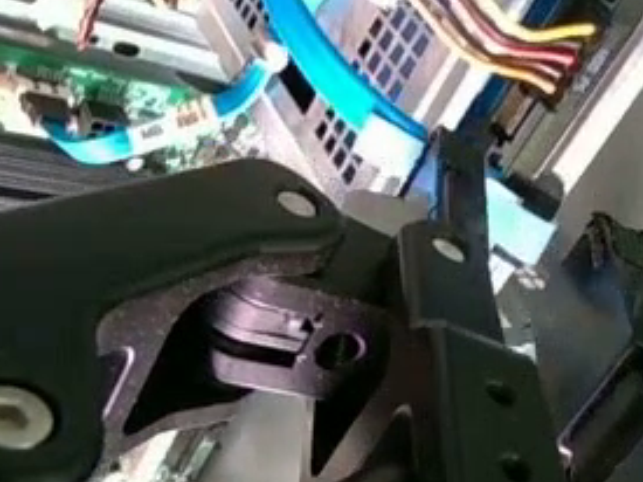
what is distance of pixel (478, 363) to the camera 9.0 cm
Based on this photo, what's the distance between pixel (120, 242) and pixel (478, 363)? 3.6 cm
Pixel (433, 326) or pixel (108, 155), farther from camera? pixel (108, 155)
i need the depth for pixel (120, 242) 9.1 cm
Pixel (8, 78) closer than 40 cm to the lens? yes
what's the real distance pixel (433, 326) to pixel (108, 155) 21.1 cm
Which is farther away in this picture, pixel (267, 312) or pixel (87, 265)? pixel (267, 312)
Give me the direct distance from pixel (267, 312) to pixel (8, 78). 23.4 cm
